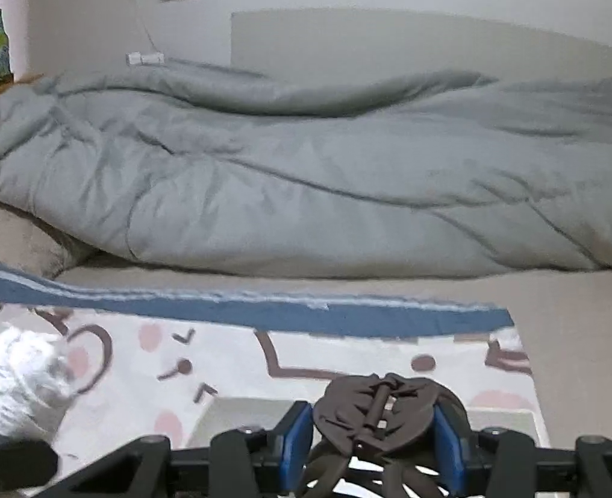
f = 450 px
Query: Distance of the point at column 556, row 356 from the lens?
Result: ~442mm
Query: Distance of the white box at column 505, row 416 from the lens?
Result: ~312mm
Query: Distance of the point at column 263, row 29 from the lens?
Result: ~1052mm
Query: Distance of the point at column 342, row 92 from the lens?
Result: ~892mm
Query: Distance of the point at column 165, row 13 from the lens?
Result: ~1076mm
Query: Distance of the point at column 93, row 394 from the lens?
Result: ~425mm
